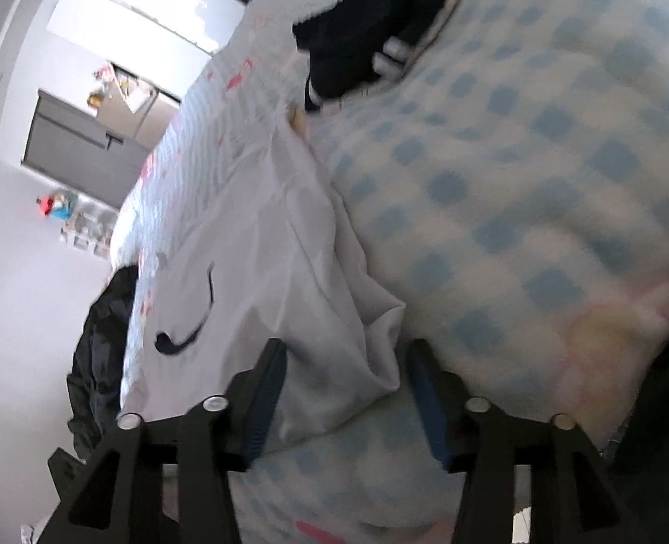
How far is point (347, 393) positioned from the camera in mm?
117

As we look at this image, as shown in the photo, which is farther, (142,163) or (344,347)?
(142,163)

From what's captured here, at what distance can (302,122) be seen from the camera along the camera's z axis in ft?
0.84

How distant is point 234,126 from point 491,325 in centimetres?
52.3

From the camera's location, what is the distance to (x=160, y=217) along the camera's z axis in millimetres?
705

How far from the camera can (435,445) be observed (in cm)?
7.1

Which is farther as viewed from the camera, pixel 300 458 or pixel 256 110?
pixel 256 110

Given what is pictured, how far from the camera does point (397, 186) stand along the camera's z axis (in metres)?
0.14

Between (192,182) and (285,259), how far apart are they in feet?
1.66

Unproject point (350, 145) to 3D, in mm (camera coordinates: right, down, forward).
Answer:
(9, -78, 179)

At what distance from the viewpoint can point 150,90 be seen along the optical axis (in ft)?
5.35

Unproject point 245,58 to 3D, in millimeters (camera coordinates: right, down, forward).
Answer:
(-265, -615, 709)

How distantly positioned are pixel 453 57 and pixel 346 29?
106 mm

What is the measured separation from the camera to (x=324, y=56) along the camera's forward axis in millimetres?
220

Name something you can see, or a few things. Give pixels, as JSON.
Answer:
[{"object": "grey wardrobe", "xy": [83, 143]}]

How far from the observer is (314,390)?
0.413 ft

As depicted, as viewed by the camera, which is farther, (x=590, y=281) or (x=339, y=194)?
(x=339, y=194)

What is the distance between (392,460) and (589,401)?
0.08 meters
